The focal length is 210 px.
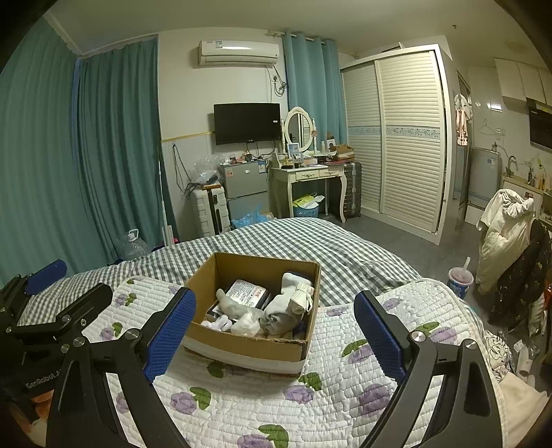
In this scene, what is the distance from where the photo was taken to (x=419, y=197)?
182.4 centimetres

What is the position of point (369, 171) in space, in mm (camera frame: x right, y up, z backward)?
(1163, 740, -2378)

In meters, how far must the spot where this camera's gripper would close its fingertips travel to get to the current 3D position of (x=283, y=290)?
0.251

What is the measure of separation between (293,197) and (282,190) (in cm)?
17.9

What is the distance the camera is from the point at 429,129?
146.1 cm

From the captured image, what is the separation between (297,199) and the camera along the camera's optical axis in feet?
7.602

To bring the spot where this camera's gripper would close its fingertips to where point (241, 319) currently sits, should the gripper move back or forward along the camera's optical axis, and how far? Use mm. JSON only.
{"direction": "forward", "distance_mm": 177}

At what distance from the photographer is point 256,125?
6.620 feet

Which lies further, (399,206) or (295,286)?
(399,206)

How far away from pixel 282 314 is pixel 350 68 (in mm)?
2968

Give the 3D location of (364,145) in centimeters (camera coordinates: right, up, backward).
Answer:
(110.4, 106.5, -232.9)

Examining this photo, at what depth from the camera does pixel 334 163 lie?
2.147 meters

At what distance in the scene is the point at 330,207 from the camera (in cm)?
259.0

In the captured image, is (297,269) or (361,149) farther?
(361,149)

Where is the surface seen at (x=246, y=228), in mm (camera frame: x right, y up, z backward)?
(-102, 9, -739)

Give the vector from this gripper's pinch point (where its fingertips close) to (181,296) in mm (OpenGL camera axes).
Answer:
(-49, 3, 31)

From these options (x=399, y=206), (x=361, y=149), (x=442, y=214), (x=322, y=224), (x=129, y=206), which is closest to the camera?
(x=322, y=224)

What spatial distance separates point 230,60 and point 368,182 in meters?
2.150

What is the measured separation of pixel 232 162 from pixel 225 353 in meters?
1.821

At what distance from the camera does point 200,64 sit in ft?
5.119

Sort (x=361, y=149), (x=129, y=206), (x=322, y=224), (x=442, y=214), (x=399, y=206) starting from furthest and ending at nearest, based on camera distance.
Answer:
(x=361, y=149) → (x=399, y=206) → (x=129, y=206) → (x=442, y=214) → (x=322, y=224)

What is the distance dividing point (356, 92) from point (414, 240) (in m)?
1.904

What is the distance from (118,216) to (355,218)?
2.712 metres

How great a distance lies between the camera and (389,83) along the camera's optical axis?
163.5 centimetres

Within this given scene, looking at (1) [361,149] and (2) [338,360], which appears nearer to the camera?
(2) [338,360]

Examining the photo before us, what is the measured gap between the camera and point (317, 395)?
0.710 ft

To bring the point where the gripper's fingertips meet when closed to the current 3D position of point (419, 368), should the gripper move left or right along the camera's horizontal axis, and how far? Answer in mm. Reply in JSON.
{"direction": "right", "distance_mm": 48}
